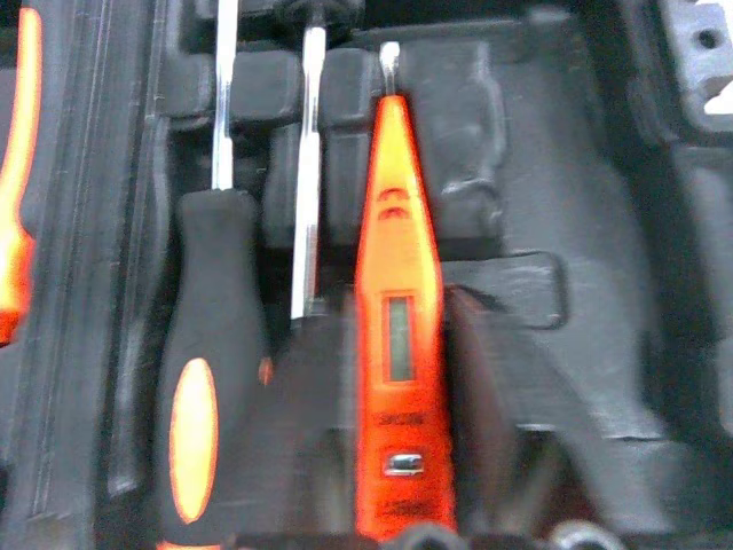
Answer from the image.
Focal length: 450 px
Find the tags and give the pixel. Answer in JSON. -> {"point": null}
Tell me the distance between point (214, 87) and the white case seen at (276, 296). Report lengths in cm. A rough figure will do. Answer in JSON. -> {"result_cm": null}
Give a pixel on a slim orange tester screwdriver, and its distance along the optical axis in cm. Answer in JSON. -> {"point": [395, 332], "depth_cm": 9}
